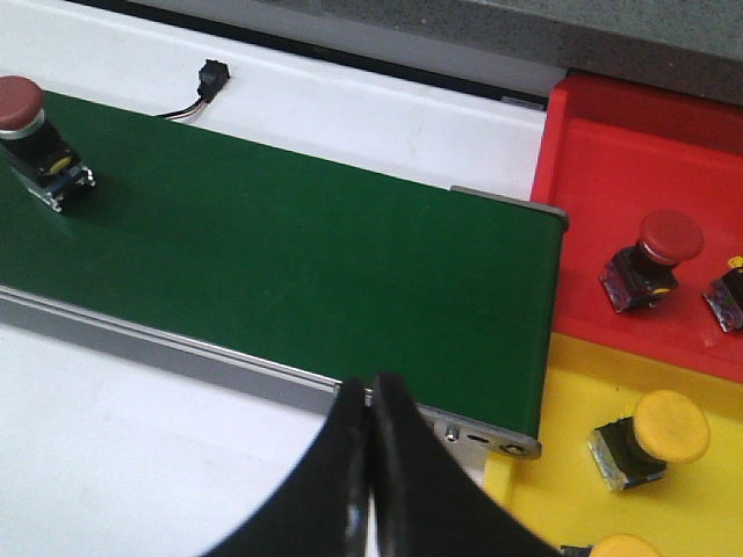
<question>I'm trying to figure out which is farther from the gripper's fingertips, the red-capped button @ (21, 98) or the yellow button @ (671, 428). Which is it?</question>
<answer>The red-capped button.</answer>
<question>Which direction must the yellow tray @ (687, 513) be moved, horizontally, to be centred in the photograph?</question>
<answer>Left.</answer>
<question>vertically in the picture, does the yellow button @ (671, 428) go down or up to reach the yellow tray @ (687, 513)?</question>
<answer>Down.</answer>
<question>Hey, if I nudge the gripper 0.35 m forward, are the fingertips going to end up short of the yellow tray @ (687, 513)? True or false?</question>
<answer>False.</answer>
